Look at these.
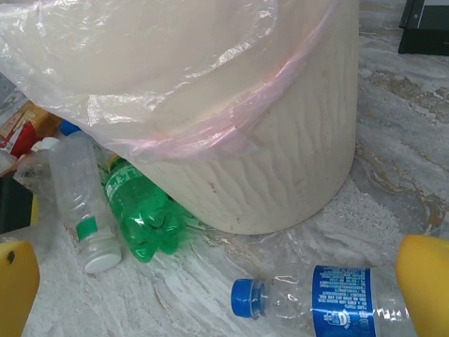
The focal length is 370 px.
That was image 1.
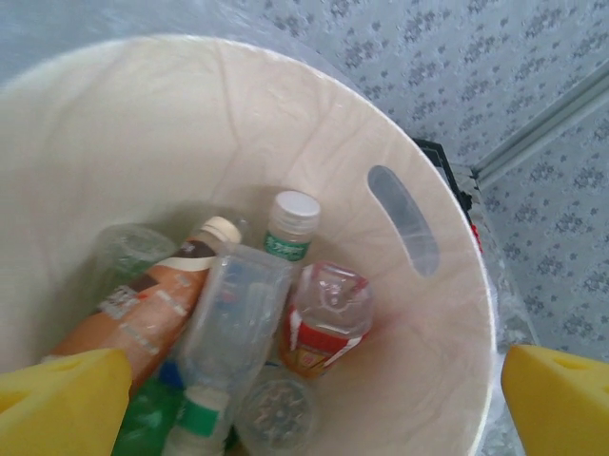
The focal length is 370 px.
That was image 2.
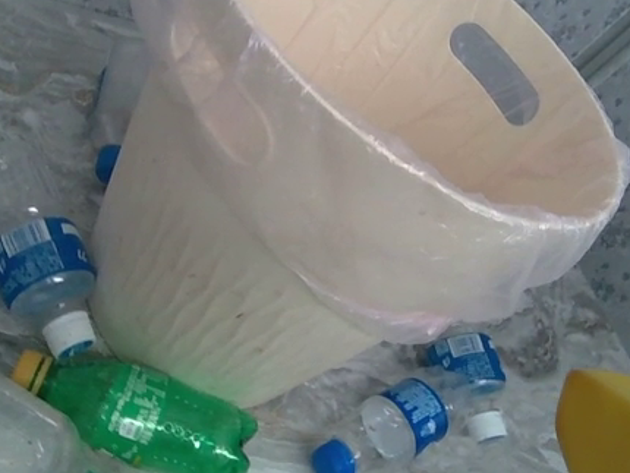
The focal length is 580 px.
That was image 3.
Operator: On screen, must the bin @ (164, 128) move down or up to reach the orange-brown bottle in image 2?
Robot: Down.
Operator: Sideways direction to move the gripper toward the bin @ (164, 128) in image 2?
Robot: Left.
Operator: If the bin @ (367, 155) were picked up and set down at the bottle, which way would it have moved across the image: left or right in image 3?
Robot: Left.
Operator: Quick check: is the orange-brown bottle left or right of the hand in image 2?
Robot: Left.
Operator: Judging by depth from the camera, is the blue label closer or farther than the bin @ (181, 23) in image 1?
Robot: Farther.
